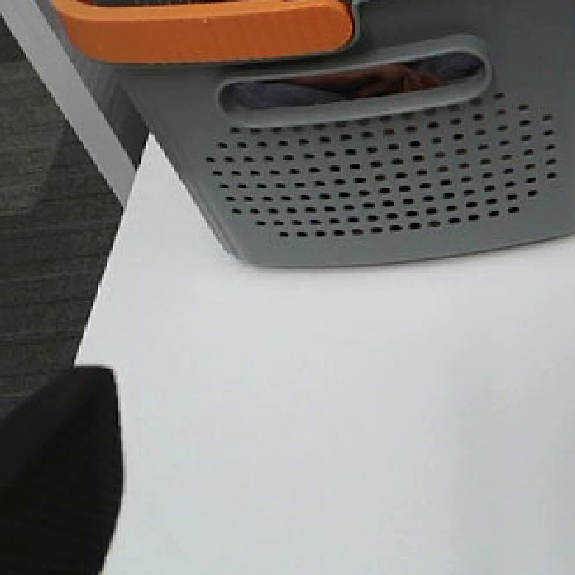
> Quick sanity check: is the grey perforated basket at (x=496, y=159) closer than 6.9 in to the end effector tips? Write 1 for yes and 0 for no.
0
